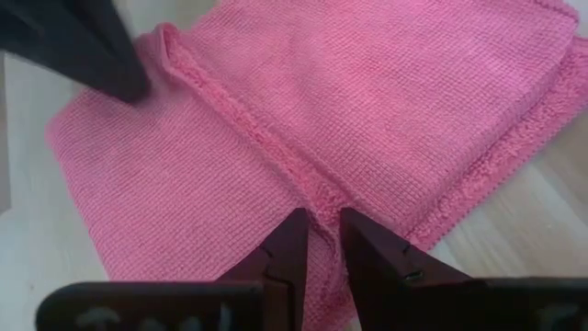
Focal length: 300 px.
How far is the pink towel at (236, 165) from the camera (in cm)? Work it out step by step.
Actual size: about 19.9 cm
Endpoints: (62, 165), (519, 165)
Apparent size = 519 - 62 = 457 px
Depth = focal length * actual size / apparent size = 300 * 19.9 / 457 = 13.1 cm
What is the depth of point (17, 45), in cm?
11.1
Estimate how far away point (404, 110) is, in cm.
12.0
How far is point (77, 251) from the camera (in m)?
0.136
